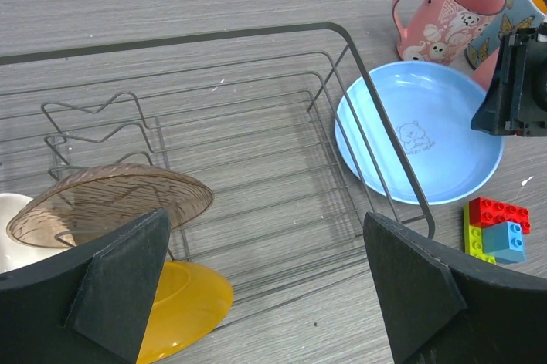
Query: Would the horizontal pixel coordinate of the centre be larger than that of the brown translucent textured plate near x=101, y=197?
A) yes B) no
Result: A)
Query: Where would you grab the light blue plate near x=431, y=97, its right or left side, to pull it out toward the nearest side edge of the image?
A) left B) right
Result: B)
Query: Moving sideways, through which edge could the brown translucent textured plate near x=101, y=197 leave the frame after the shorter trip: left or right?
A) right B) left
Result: B)
